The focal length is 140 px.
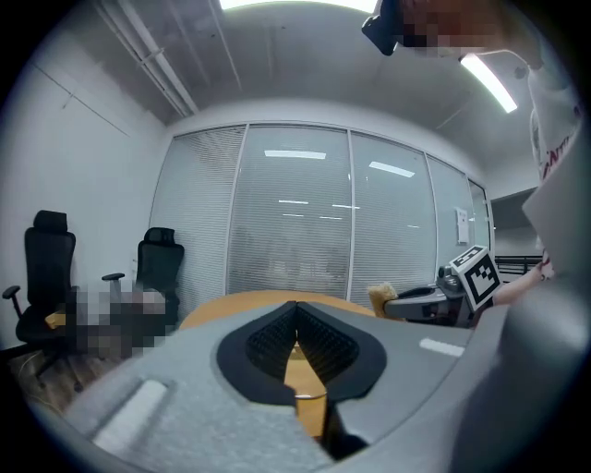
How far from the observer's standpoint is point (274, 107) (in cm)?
130.1

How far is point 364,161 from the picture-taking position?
1.233 metres

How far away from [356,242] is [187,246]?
5.225ft

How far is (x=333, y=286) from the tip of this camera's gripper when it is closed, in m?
1.148

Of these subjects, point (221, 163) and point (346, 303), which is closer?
point (346, 303)

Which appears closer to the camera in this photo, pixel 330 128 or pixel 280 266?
pixel 280 266

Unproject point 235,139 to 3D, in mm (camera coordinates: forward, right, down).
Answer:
(1259, -638, -993)

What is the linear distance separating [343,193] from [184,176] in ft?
5.495

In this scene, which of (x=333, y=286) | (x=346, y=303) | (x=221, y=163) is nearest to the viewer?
(x=346, y=303)

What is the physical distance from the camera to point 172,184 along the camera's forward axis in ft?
4.010

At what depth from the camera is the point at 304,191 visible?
1209mm

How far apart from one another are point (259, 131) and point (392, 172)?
4.847ft

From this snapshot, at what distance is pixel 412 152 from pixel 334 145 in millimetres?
1037

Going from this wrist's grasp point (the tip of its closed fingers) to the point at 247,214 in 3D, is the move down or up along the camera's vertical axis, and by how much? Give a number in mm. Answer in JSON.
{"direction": "up", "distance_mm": 215}

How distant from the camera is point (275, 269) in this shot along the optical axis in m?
1.152

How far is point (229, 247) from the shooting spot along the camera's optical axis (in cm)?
116.9

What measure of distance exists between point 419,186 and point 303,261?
5.060ft

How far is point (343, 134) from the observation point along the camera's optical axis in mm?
1265

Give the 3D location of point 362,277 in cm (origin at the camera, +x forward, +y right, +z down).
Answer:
(112.8, 59.5, 39.5)

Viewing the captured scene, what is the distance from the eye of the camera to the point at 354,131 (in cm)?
126.0

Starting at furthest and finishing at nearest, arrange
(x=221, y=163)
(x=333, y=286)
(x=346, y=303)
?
(x=221, y=163)
(x=333, y=286)
(x=346, y=303)

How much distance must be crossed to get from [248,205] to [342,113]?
1.527 meters

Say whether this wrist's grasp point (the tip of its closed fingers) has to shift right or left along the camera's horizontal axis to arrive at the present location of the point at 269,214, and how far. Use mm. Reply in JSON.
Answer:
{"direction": "left", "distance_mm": 232}

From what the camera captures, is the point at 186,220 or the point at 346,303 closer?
the point at 346,303

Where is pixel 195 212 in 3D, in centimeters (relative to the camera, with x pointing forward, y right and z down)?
(119.7, -98.2, -20.6)

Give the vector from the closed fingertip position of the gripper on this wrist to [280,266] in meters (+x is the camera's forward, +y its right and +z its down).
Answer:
(1.043, -0.132, 0.231)

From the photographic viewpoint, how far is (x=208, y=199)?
1207 millimetres
